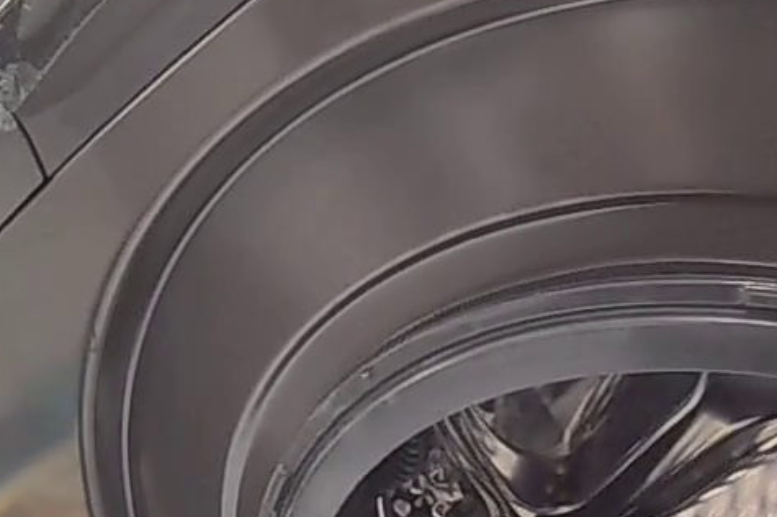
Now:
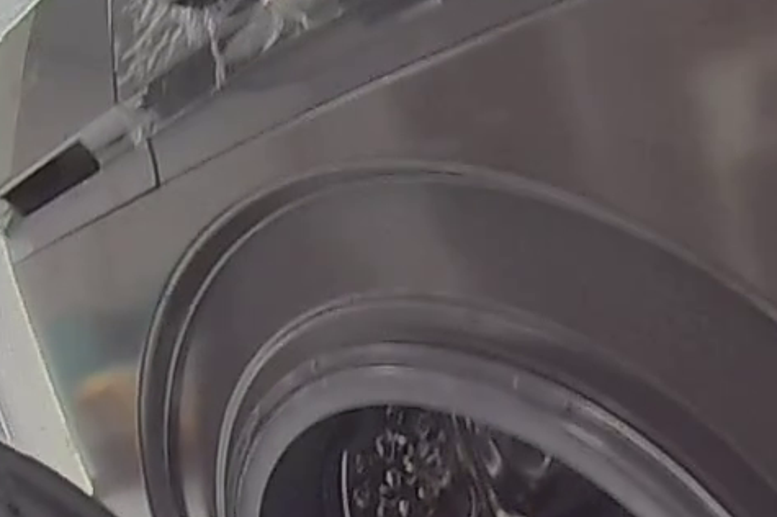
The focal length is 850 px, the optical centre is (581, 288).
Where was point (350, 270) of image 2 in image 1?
[405, 205]
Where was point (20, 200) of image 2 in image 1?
out of view
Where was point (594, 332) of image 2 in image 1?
out of view
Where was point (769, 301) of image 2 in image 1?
out of view
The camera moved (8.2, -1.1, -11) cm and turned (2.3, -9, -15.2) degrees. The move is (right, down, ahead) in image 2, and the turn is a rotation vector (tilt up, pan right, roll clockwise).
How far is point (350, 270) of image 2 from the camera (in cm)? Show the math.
Same point in image 1: (405, 205)
Lens distortion: small
With the camera's turn undone = (405, 205) rotated by (-2.3, 9, 15.2) degrees = (563, 215)
Shift in x = 563 − 350 = 213 px
Pixels from centre = 563 − 581 = -18 px
Depth = (focal length × move right − pixels from centre × move ahead) / shift = (850 × 8.2 − (-18) × (-11)) / 213 = (6970 − 198) / 213 = 6772 / 213 = 31.8 cm
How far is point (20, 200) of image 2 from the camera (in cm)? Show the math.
Same point in image 1: out of view, so can't triangulate
Estimated depth ≈ 42.2 cm
